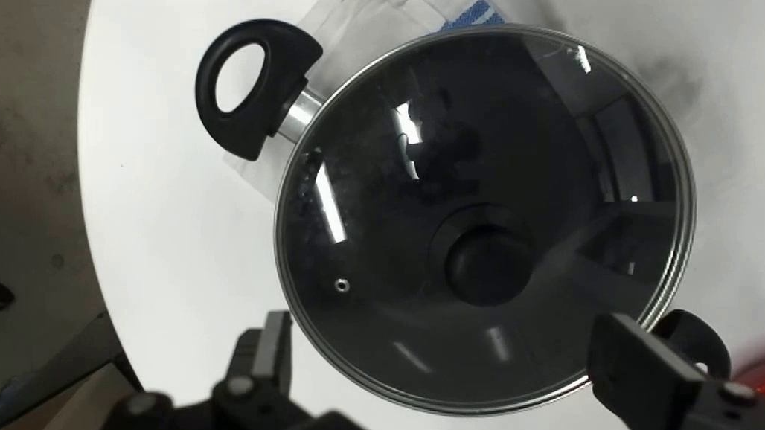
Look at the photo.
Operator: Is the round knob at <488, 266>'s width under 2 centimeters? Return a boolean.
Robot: False
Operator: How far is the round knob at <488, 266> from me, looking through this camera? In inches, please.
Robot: The depth is 11.2 inches.
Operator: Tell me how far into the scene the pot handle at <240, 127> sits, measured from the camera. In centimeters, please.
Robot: Depth: 32.1 centimeters.
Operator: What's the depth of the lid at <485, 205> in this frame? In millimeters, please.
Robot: 304 millimeters or so.
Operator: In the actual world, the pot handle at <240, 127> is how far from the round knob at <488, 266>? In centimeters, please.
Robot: The distance is about 16.3 centimeters.
